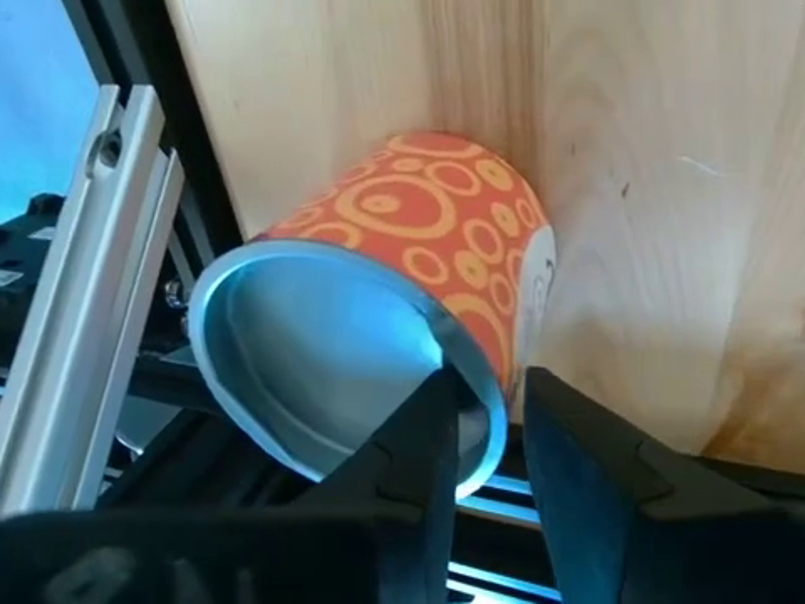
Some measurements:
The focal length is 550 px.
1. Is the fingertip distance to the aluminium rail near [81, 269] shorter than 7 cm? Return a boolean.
false
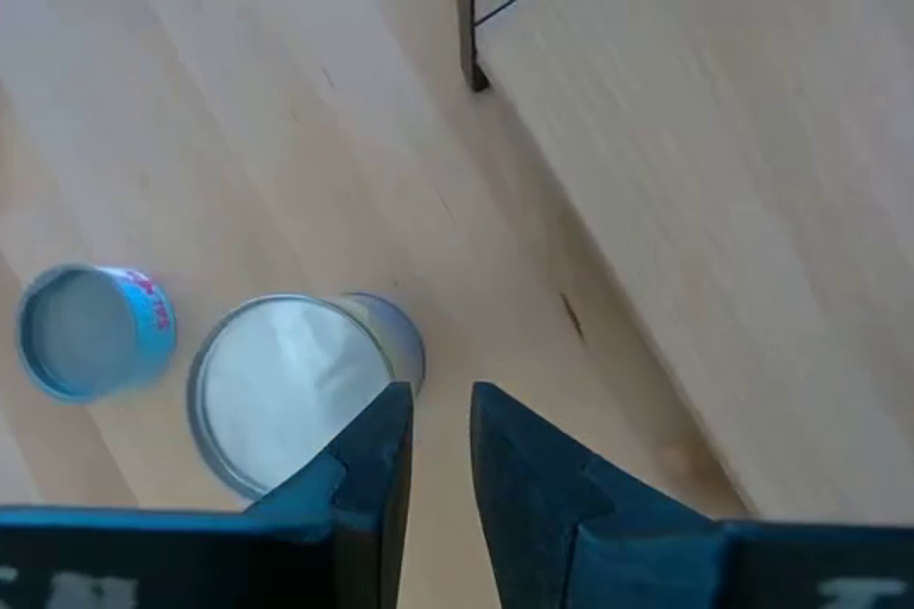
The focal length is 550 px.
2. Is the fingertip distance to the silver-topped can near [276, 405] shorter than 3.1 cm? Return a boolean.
false
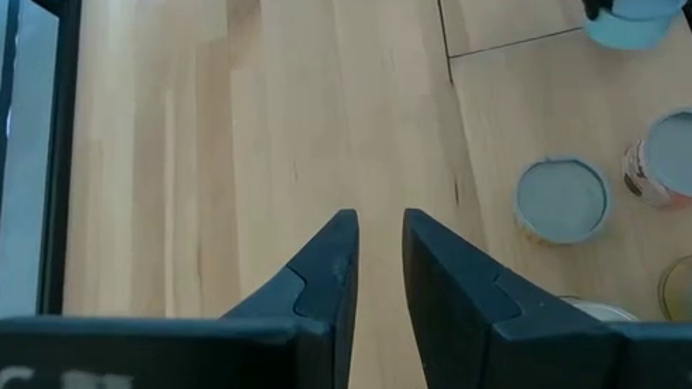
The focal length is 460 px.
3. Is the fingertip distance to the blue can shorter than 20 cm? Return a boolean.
false
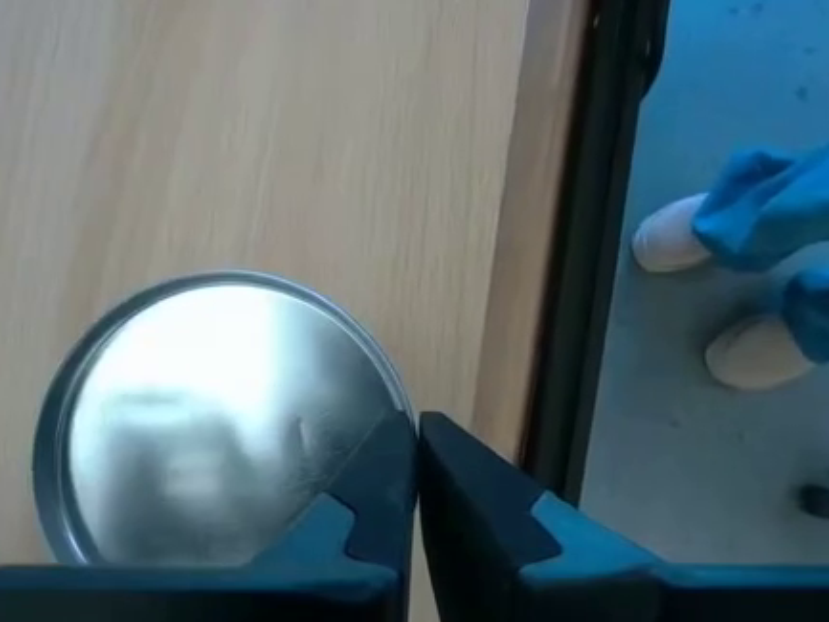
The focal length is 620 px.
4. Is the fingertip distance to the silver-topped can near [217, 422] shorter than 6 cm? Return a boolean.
true
